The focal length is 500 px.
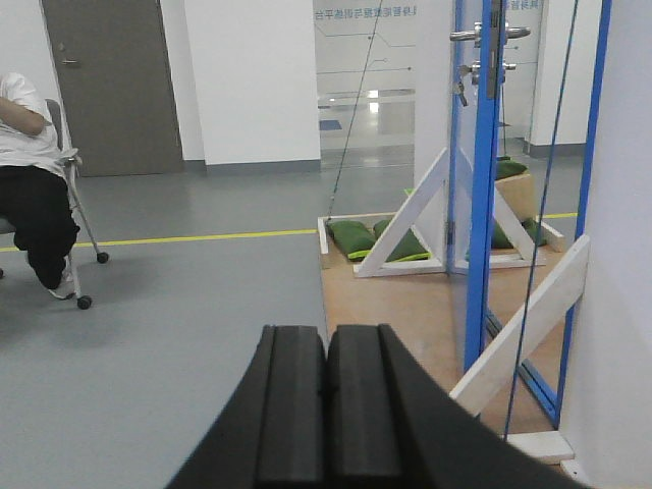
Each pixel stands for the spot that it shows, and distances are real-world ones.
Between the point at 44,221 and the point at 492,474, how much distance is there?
216.6 cm

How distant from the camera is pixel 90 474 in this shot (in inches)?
52.95

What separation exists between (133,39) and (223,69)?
2.659 feet

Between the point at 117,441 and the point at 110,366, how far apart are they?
1.364ft

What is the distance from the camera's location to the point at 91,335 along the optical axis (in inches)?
79.46

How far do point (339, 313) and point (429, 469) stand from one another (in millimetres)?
2003

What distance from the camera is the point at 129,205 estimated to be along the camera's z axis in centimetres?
372.4

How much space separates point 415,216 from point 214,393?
1.133 m

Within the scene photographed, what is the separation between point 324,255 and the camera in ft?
8.024

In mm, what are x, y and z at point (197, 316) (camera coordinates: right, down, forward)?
(-533, 371, 2118)

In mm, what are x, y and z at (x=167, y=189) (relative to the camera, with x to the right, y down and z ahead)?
(-1262, -304, 4073)

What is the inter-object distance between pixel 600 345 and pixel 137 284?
2.001 m

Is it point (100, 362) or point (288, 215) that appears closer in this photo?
point (100, 362)

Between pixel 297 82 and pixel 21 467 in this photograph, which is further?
pixel 297 82

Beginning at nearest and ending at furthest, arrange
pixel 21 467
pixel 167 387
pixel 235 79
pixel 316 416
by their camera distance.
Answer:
pixel 316 416
pixel 21 467
pixel 167 387
pixel 235 79

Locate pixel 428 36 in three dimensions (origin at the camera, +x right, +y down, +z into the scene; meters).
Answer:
(0.477, -0.883, 2.338)

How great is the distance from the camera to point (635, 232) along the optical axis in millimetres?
976

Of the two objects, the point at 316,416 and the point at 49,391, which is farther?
the point at 49,391

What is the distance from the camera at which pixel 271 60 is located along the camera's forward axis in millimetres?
4158

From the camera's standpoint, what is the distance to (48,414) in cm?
158.5

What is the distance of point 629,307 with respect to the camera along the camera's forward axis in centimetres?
100.4

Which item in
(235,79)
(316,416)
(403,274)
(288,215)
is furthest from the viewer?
(235,79)

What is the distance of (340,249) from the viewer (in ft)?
8.758
